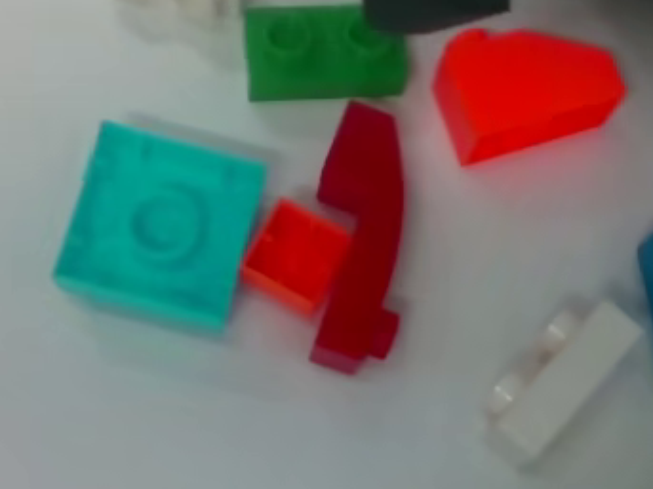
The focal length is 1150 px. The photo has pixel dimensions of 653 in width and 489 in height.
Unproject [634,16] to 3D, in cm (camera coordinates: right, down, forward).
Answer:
(6.4, -4.7, 23.9)

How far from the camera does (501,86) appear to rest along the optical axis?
0.216 meters

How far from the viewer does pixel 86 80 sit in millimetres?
226

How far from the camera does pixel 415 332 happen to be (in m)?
0.215

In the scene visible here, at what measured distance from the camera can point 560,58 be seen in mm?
219

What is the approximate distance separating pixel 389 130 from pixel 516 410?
57 millimetres

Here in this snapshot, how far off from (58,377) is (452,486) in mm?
74

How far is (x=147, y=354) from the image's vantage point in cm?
21.0

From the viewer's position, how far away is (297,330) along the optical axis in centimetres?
21.4

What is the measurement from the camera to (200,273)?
8.13 inches

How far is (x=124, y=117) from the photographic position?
0.224 m

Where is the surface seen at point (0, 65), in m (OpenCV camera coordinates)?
(-0.063, -0.034, 0.225)

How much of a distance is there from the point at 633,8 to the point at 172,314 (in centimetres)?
11.5

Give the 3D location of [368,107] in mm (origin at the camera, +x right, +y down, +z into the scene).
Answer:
(8, -26, 215)

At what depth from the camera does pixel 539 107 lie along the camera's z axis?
216 millimetres

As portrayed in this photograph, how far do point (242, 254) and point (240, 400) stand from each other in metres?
0.027

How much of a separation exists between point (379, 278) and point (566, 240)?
0.135 feet
